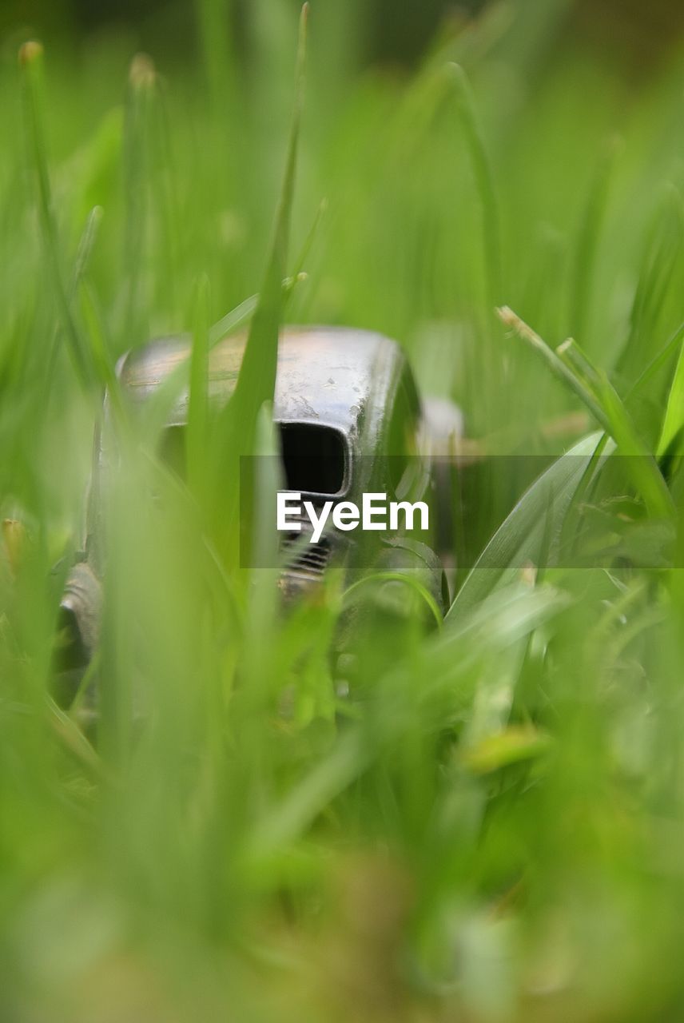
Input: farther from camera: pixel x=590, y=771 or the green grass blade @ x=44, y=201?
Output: The green grass blade @ x=44, y=201
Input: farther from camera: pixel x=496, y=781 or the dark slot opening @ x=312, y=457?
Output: The dark slot opening @ x=312, y=457
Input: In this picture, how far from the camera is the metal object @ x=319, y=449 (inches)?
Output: ~5.6in
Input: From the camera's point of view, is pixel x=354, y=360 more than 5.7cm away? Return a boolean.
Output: True
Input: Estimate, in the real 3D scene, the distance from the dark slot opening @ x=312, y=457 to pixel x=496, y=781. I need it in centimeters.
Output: ~3.8cm
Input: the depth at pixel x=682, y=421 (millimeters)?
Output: ~137mm
